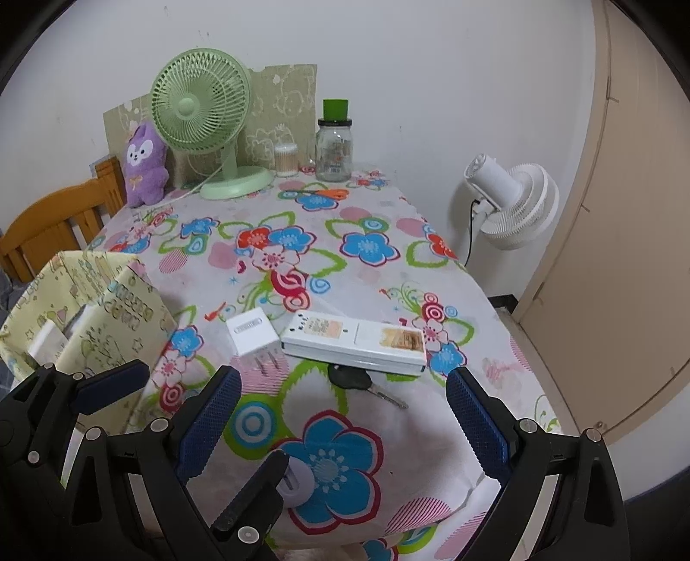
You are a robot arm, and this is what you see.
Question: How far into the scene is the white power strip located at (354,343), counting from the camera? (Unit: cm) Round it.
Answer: 21 centimeters.

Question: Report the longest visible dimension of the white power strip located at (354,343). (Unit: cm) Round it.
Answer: 12 centimeters.

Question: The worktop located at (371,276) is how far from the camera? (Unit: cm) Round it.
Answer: 32 centimeters.

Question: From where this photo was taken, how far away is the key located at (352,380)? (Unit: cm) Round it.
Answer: 21 centimeters.

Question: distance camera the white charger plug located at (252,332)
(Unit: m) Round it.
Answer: 0.22 meters.

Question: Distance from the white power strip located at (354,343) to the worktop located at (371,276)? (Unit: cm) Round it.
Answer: 12 centimeters.

